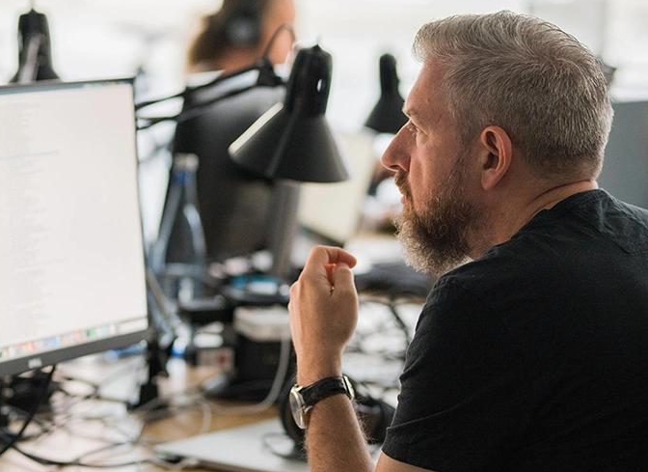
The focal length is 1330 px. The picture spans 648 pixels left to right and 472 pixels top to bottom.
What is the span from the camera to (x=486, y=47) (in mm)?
1403

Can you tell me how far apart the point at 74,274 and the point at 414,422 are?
23.7 inches

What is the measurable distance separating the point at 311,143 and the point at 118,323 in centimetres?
36

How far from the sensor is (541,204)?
55.3 inches

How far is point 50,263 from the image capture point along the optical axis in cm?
166

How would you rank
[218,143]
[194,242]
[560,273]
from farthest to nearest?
[194,242] > [218,143] > [560,273]

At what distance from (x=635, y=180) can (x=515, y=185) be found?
1.31 metres

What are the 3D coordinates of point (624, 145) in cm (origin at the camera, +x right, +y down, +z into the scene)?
(59, -18, 257)

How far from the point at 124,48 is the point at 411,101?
4.07 metres

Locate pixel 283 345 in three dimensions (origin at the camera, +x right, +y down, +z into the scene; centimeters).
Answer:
(-7, 18, 219)

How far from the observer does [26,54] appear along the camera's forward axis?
2173 mm

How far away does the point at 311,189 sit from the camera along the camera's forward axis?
9.86ft

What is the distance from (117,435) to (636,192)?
1219 millimetres

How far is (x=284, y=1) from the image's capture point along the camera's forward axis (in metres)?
3.43

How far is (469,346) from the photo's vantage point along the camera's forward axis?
1.25m

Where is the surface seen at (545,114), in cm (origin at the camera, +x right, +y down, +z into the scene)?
(23, -13, 138)

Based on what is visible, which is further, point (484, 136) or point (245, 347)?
point (245, 347)

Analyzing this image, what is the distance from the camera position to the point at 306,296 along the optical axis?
1.52 metres

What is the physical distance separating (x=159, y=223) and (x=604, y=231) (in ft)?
5.98

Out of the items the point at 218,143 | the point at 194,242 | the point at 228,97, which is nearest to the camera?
the point at 228,97

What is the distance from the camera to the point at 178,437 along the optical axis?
1.95 m

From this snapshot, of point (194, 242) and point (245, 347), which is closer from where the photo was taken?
point (245, 347)
